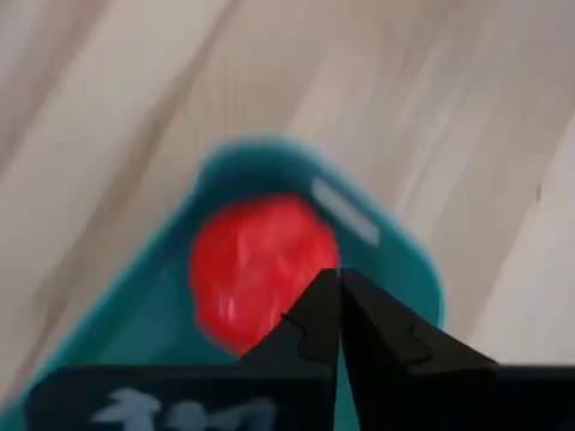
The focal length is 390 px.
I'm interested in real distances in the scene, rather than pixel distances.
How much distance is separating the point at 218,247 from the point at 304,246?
0.03 meters

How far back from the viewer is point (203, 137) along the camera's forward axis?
178mm

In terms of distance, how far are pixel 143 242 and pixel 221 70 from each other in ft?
0.28

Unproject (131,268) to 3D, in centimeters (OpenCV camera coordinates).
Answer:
(-6.8, 2.3, 17.1)

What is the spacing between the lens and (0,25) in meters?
0.16

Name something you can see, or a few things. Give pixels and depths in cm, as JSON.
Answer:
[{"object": "red ball", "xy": [262, 263], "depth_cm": 13.2}]

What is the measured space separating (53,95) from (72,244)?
0.06 meters

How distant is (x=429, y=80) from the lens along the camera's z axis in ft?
0.65

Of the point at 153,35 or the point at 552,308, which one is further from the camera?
the point at 552,308

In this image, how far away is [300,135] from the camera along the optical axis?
186mm

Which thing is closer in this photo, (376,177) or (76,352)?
(76,352)

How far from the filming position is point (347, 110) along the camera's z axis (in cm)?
19.1

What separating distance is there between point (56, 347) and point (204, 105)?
12.2 centimetres

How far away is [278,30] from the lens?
7.27 inches

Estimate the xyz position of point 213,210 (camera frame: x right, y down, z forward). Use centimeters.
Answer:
(-3.3, -0.2, 17.7)

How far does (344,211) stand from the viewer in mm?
189

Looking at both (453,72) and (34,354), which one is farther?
(453,72)

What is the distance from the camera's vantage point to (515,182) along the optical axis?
0.21m
